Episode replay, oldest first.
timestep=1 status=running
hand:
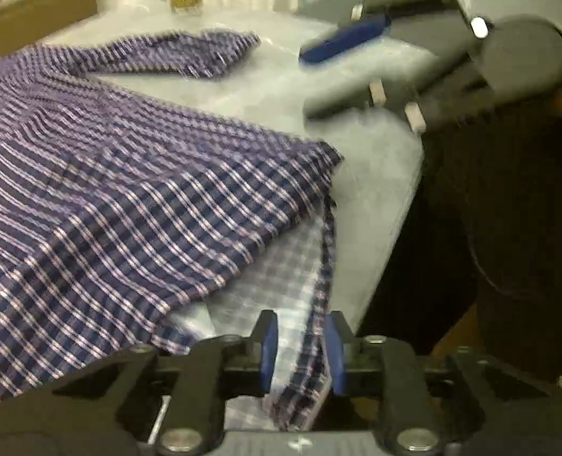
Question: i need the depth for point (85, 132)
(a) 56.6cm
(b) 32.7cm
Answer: b

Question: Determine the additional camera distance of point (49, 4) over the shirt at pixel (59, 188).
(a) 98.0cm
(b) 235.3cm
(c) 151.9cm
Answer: a

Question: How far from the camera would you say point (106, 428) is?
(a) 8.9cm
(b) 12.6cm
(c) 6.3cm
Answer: c

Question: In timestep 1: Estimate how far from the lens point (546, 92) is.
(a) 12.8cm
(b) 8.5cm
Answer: a

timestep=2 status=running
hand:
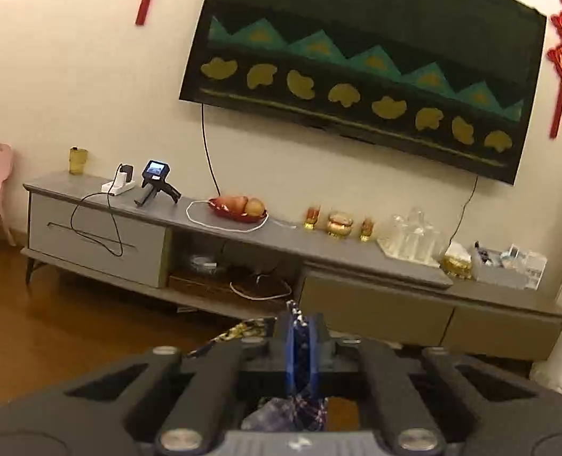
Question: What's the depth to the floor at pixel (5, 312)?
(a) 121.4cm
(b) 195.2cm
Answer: a

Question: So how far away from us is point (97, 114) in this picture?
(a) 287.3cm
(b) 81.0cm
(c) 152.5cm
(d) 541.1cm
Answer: c

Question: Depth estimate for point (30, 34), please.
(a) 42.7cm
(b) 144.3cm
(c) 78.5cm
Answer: b

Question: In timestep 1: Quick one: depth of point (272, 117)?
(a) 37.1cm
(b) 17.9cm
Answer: a

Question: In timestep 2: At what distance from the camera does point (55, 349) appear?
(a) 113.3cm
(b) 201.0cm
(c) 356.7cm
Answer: a

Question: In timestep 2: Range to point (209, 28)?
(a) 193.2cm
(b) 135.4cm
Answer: b

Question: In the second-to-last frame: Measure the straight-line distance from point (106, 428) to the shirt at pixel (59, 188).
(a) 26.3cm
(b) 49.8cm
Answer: a

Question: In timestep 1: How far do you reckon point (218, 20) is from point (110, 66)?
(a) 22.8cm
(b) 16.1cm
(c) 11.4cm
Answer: a

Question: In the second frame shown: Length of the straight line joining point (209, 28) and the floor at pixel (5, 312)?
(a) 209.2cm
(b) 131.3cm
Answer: b

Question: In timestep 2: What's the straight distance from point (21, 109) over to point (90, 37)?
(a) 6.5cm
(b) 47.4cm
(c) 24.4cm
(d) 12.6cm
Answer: b

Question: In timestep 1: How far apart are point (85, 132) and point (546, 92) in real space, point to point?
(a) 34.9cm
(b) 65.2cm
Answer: a

